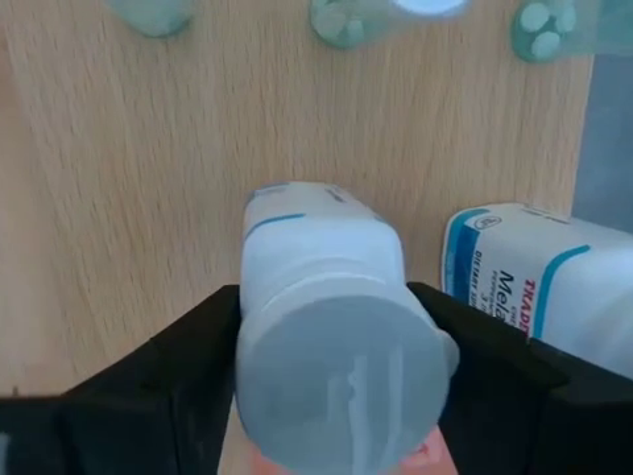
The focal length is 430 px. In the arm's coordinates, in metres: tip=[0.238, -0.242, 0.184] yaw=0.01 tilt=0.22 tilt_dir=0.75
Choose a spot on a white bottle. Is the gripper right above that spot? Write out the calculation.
White bottle: at (348, 358)
Spot straight below the gripper: (323, 310)
Gap right in the picture ≈ -0.005 m, after correcting for the viewing angle (in raw pixels, the point is right of the landing spot)
Gap up in the picture ≈ 0.006 m, after correcting for the viewing angle (in raw pixels, the point is below the landing spot)
Picture right, in the arm's axes = (cos(yaw), sin(yaw)) = (cos(0.01), sin(0.01)) = (1.000, 0.010)
Picture up, in the arm's axes = (-sin(yaw), cos(yaw)) = (-0.010, 1.000)
Move = gap right × picture right + gap up × picture up = -0.005 × (1.000, 0.010) + 0.006 × (-0.010, 1.000) = (-0.005, 0.006) m
New position = tip + move = (0.238, -0.242) + (-0.005, 0.006) = (0.233, -0.236) m
Distance to move = √((-0.005)² + 0.006²) = 0.008 m
Lined up (within 0.02 m)? 0.008 < 0.02, so yes
